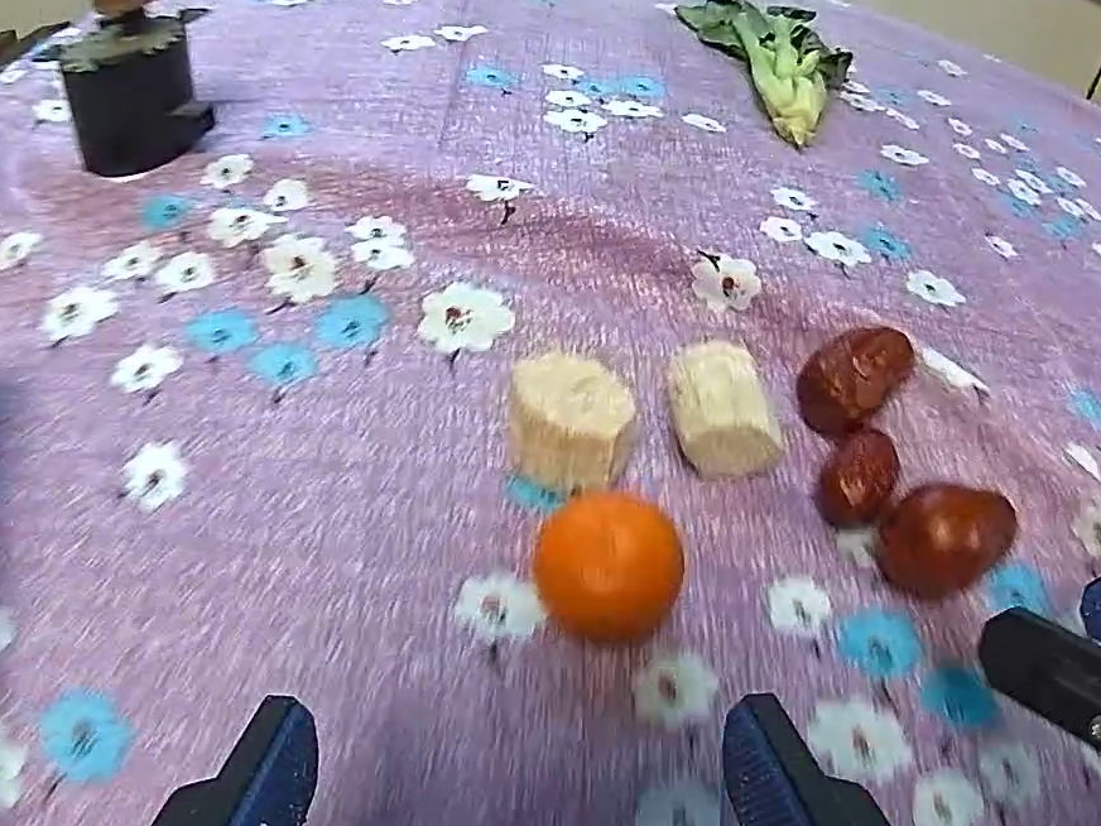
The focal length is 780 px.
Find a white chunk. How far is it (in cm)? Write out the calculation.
Pixel: (729, 433)
Opposite edges: (698, 345), (742, 476)
Size in the image = sqrt((742 - 698)**2 + (476 - 345)**2) = 138 px
Physical size ~ 3.6 cm
Depth = focal length * physical size / size in the image = 780 * 3.6 / 138 = 20.3 cm
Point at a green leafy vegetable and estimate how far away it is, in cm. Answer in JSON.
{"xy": [792, 68], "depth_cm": 34.4}
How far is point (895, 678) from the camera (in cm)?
17.7
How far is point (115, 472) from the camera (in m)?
0.191
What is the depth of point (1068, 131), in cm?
44.2
